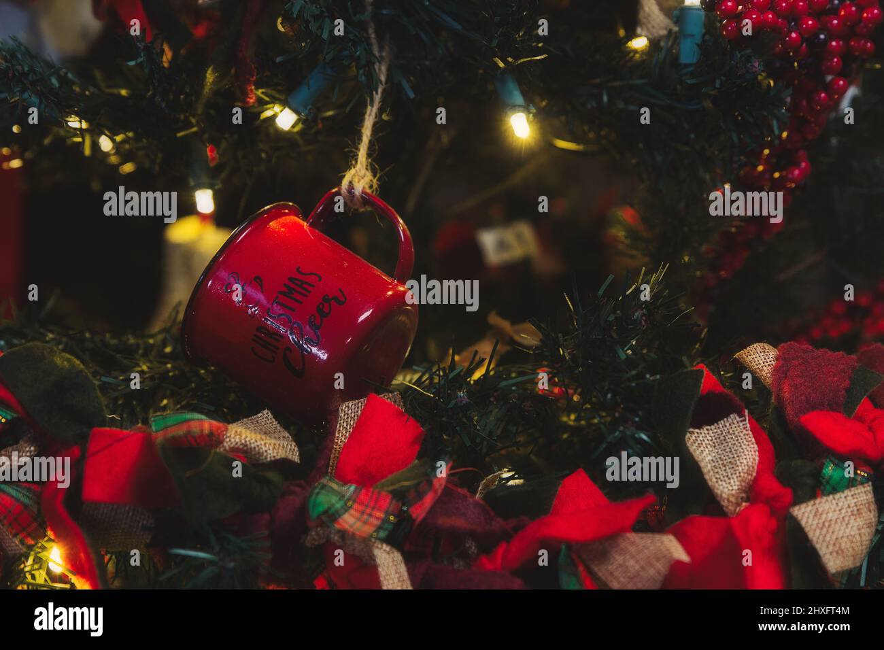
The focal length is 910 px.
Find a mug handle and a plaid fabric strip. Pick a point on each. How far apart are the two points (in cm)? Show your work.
Mug handle: pixel (379, 209), depth ~ 29.9 cm
Plaid fabric strip: pixel (355, 509), depth ~ 24.6 cm
Offset across the image ~ 8.8 cm
Depth offset = 29.9 - 24.6 = 5.3 cm
Distance = sqrt(offset across the image**2 + depth offset**2) = sqrt(8.8**2 + 5.3**2) = 10.3 cm
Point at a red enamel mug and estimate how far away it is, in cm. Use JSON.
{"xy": [301, 312], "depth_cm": 28.4}
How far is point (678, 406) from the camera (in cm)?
26.0
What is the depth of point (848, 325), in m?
0.405
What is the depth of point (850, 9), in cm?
29.9
